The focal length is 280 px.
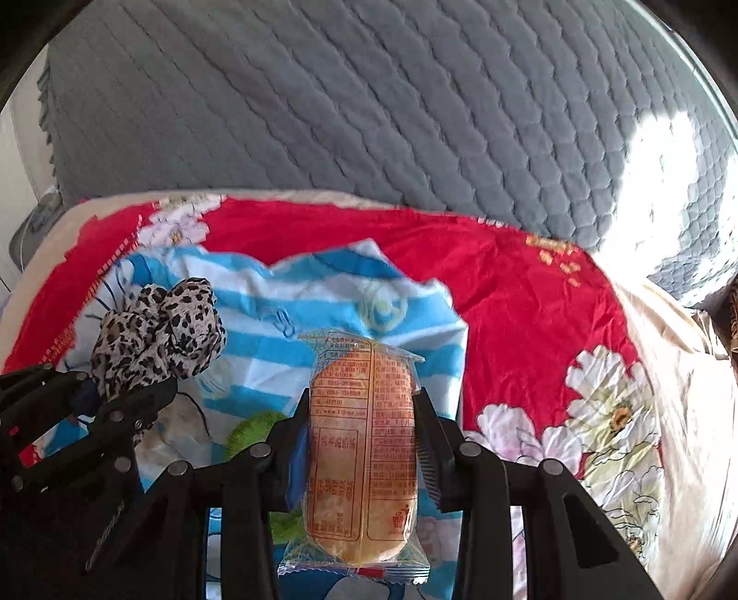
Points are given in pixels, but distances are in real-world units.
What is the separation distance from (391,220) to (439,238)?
5.8cm

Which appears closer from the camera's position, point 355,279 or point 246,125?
point 355,279

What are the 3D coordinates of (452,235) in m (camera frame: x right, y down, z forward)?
(0.090, -0.092, 0.283)

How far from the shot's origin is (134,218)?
259 millimetres

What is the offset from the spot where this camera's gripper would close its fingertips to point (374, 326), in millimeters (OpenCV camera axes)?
(3, -33, 49)

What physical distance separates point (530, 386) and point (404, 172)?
302mm

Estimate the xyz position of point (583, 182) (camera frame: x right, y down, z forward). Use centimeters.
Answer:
(33.5, -21.7, 30.5)

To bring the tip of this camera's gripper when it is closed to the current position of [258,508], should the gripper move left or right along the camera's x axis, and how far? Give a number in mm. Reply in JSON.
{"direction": "left", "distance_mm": 28}

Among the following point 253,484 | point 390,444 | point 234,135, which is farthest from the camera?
point 234,135

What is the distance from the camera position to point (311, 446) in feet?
0.311

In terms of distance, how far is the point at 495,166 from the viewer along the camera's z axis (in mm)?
320

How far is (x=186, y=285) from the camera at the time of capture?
0.140 meters

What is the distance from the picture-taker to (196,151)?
1.007 feet

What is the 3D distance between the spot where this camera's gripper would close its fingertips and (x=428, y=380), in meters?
0.051

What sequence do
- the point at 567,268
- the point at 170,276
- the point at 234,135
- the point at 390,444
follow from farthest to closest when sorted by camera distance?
the point at 234,135 > the point at 567,268 > the point at 170,276 > the point at 390,444

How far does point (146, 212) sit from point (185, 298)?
0.869 feet

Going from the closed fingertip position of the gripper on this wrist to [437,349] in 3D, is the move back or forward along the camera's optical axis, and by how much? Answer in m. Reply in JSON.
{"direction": "forward", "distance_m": 0.045}

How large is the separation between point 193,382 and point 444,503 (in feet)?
0.628

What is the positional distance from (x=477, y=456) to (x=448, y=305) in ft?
0.366

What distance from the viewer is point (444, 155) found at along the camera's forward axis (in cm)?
31.9

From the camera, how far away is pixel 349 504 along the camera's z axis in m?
0.084

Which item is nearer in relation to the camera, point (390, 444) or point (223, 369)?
point (390, 444)

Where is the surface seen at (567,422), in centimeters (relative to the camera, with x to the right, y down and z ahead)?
(16.3, 8.3, 17.8)

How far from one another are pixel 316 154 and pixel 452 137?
0.594 feet

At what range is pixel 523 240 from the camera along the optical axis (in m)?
0.296

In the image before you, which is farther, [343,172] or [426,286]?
[343,172]

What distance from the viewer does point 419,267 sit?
251mm
